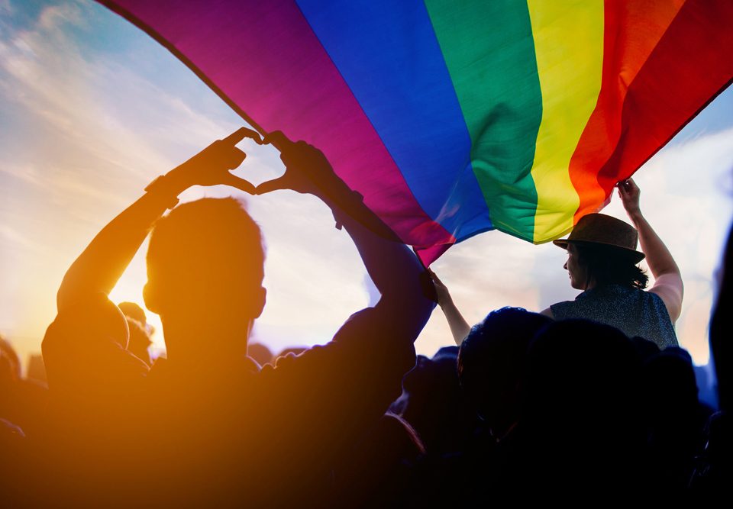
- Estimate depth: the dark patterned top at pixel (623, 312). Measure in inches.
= 64.6
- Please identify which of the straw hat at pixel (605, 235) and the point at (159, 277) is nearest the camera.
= point at (159, 277)
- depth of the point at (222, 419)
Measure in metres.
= 0.812
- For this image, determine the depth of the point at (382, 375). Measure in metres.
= 0.838
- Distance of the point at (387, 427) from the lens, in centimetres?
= 93.6
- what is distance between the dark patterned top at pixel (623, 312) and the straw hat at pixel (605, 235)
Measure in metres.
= 0.335
